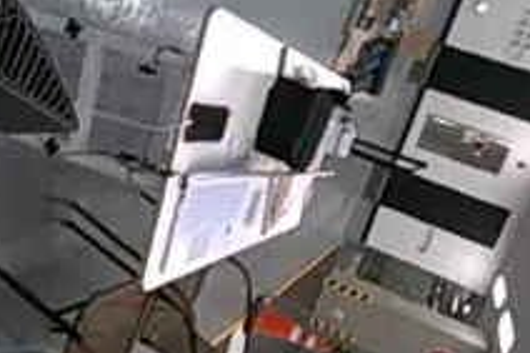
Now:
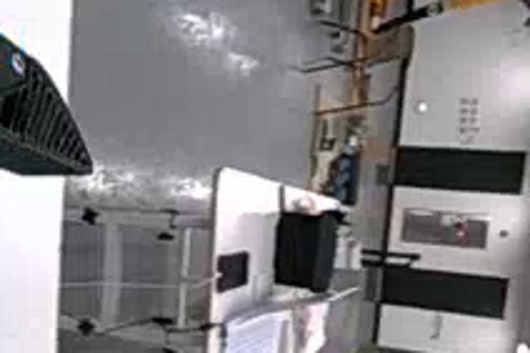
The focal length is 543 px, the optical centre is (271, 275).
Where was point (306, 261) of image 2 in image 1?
[289, 133]
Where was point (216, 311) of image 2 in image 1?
[179, 159]
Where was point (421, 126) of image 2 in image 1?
[473, 28]
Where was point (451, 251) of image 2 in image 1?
[461, 169]
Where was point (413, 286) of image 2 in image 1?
[414, 195]
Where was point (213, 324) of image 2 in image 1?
[174, 171]
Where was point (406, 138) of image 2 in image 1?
[453, 38]
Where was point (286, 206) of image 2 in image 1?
[284, 71]
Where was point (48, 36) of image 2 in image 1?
out of view
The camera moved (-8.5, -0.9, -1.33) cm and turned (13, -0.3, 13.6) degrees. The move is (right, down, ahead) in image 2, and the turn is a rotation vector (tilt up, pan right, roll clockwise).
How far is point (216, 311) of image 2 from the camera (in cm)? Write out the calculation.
Match in image 1: (179, 159)
Lens distortion: small
With the camera's turn undone = (179, 159) rotated by (-13, 0.3, -13.6) degrees = (174, 307)
Shift in x = 174 - 216 = -42 px
Pixels from centre = 174 - 271 = -97 px
Depth = (focal length · move right - pixels from centre · move ahead) / shift = (543 · (-8.5) - (-97) · (-1.33)) / (-42) = (-4615.5 - 129.01) / (-42) = -4744.51 / (-42) = 113.0 cm
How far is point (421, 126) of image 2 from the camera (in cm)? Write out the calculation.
Match in image 1: (473, 28)
Lens distortion: small
With the camera's turn undone = (473, 28) rotated by (-13, 0.3, -13.6) degrees = (415, 127)
Shift in x = 415 - 421 = -6 px, too small to triangulate
Estimated depth ≈ 868.7 cm
